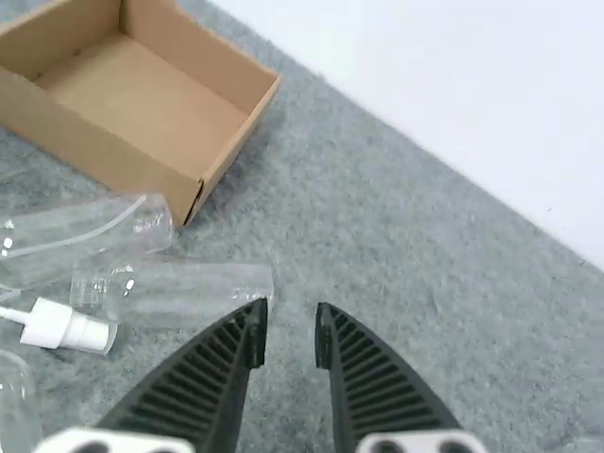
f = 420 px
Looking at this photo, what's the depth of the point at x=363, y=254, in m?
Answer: Roughly 0.390 m.
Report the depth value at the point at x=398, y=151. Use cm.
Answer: About 52.0 cm from the camera.
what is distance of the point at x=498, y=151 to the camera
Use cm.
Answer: It's 53.1 cm away.
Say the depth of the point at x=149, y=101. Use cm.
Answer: The camera is 35.7 cm from the point at x=149, y=101.
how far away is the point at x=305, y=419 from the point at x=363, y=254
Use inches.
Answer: It comes to 6.3 in.
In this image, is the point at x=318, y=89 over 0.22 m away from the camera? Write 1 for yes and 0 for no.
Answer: 1
